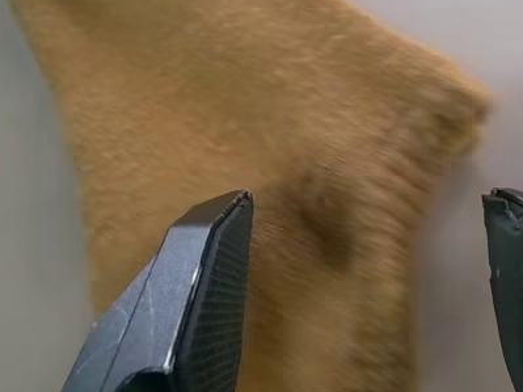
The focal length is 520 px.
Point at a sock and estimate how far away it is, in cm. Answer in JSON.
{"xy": [210, 70], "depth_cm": 12.8}
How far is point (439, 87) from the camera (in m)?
0.108
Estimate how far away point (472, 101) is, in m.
0.105
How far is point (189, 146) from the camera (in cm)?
12.4
